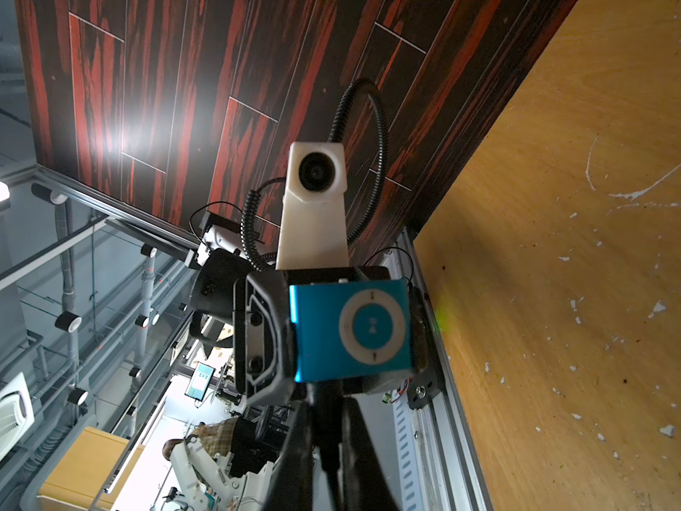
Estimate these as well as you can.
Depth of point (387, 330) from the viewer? 9.3 centimeters
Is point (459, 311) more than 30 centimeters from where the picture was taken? yes
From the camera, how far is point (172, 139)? 64.3 centimeters
